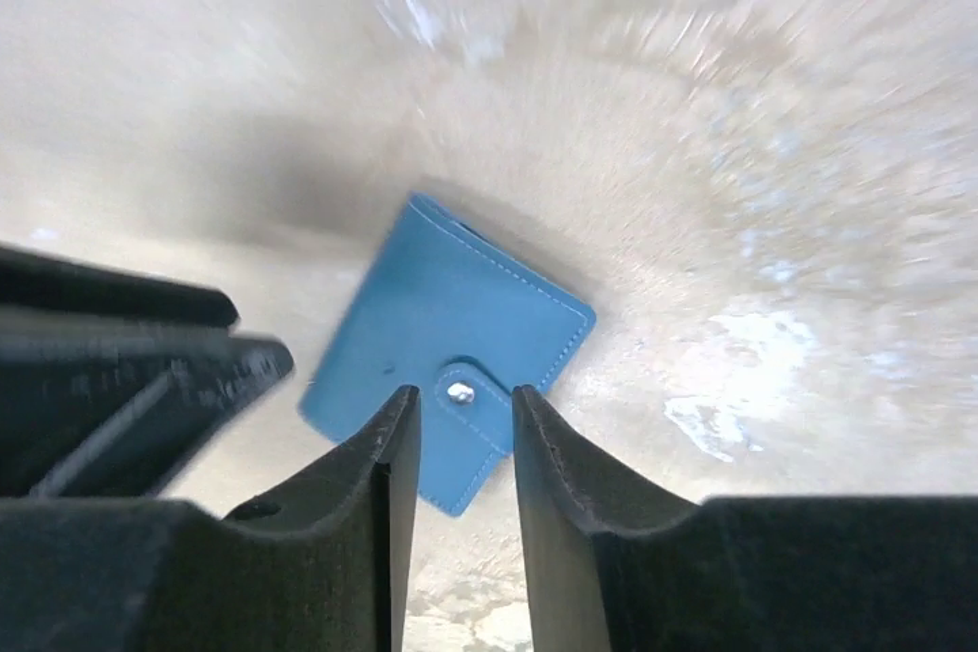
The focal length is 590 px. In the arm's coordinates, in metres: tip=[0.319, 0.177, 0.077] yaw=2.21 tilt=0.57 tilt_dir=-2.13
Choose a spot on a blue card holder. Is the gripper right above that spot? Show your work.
Blue card holder: pixel (462, 329)
Going straight down, the gripper lands at: (505, 322)
Gap right in the picture ~ -0.014 m
Gap up in the picture ~ -0.004 m
Picture right, in the arm's axes = (cos(yaw), sin(yaw)) = (cos(2.21), sin(2.21)) = (-0.597, 0.803)
Picture up, in the arm's axes = (-sin(yaw), cos(yaw)) = (-0.803, -0.597)
Move = gap right * picture right + gap up * picture up = -0.014 * (-0.597, 0.803) + (-0.004) * (-0.803, -0.597) = (0.012, -0.009) m
Target = tip + move = (0.319, 0.177) + (0.012, -0.009) = (0.331, 0.168) m
Distance to move = sqrt(0.012**2 + (-0.009)**2) = 0.015 m
Lined up (within 0.02 m)? 0.015 < 0.02, so yes
